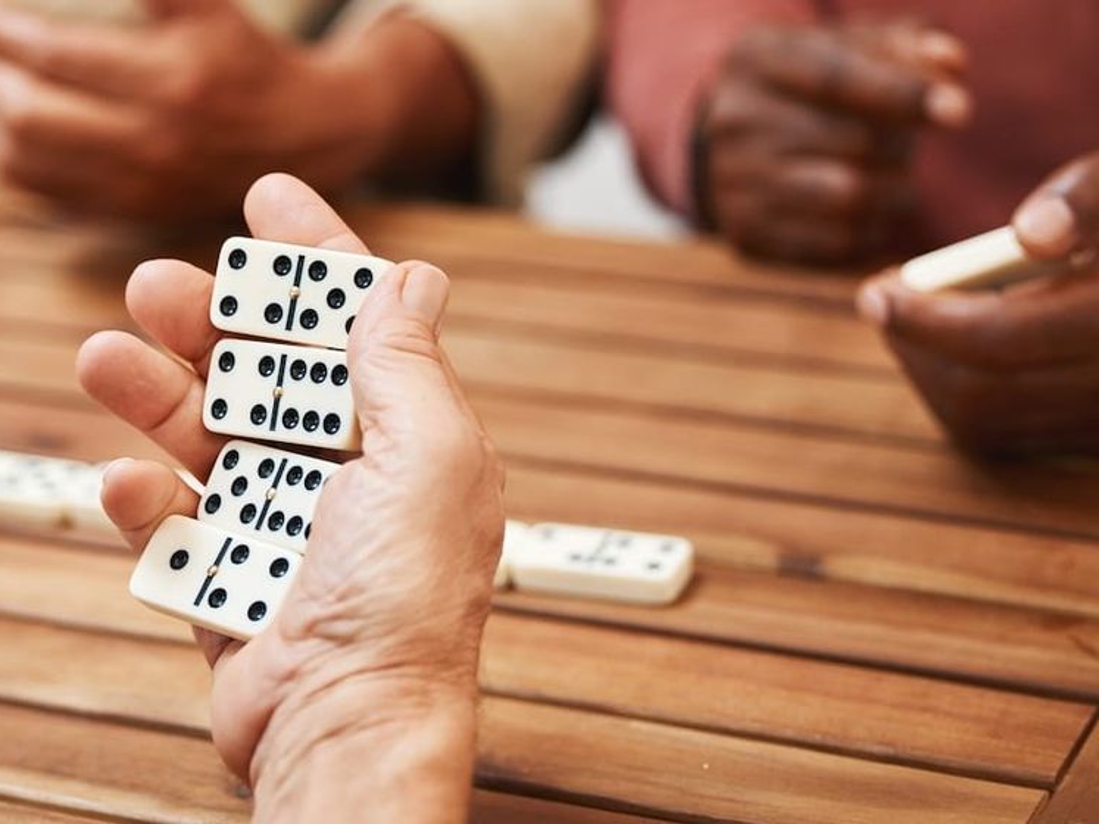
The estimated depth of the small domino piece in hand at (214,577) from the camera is 803 mm.
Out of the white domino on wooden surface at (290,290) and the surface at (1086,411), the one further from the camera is the surface at (1086,411).
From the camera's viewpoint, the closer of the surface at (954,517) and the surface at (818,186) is the surface at (954,517).
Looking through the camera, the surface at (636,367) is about 1094 mm away.
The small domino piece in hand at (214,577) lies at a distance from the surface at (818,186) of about 451 mm.
